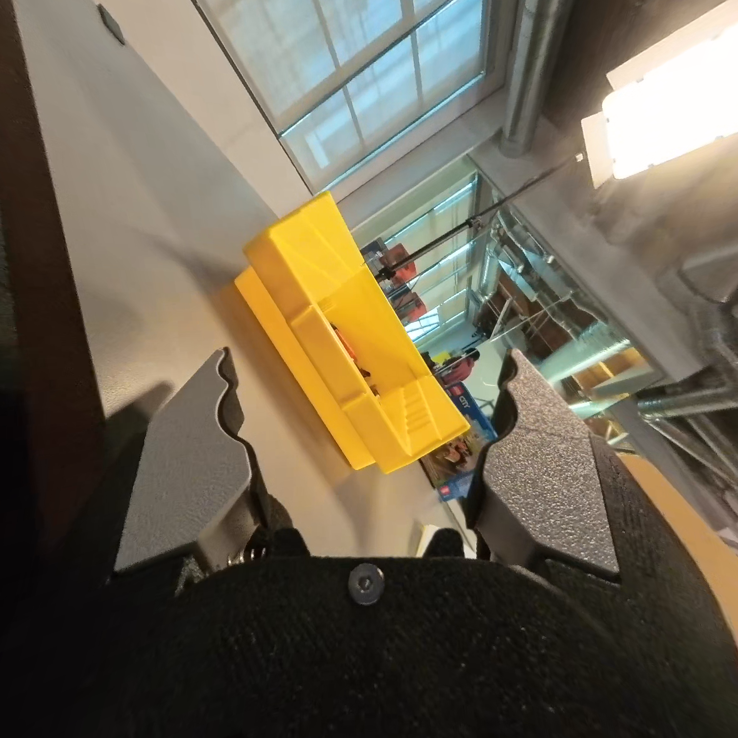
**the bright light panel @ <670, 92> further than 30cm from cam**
Yes.

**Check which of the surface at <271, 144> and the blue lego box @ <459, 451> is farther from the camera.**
surface at <271, 144>

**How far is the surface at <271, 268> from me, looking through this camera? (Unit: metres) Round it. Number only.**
0.23

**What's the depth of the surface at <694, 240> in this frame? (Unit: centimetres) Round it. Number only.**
240

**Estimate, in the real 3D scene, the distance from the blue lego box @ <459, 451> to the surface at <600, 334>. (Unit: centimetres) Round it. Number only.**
415

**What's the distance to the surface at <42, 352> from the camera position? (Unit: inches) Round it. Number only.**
4

